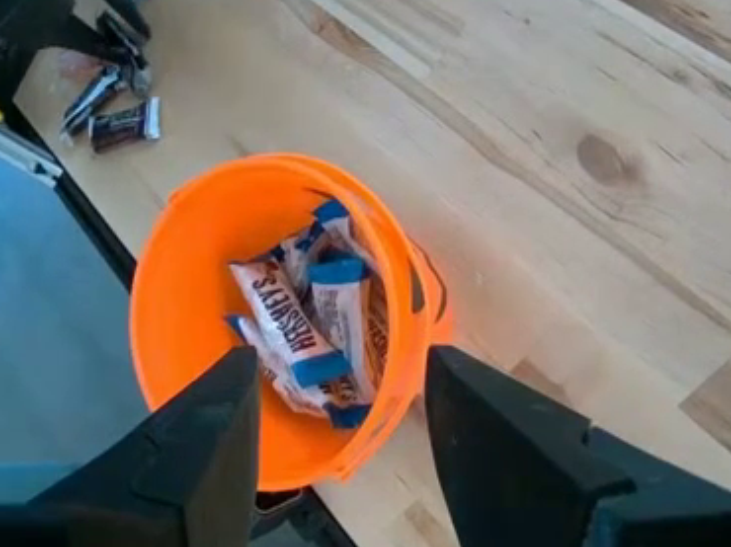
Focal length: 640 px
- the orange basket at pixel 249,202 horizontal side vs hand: Left
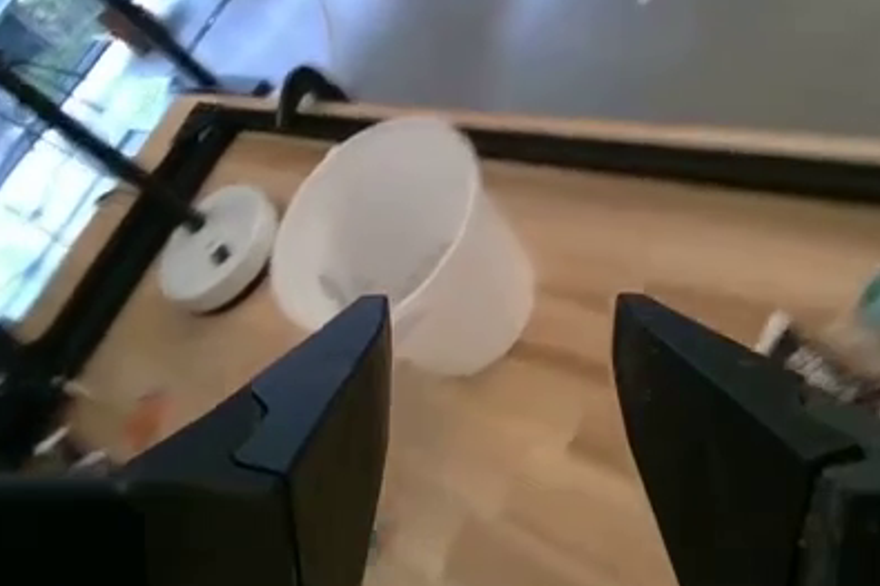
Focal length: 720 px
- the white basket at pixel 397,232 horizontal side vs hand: Left
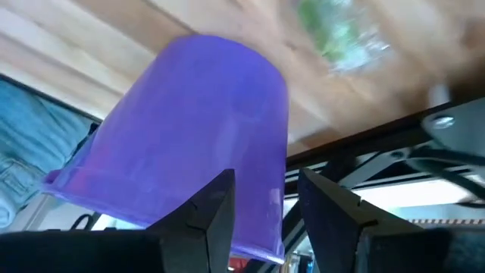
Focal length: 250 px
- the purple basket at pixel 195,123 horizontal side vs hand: Left
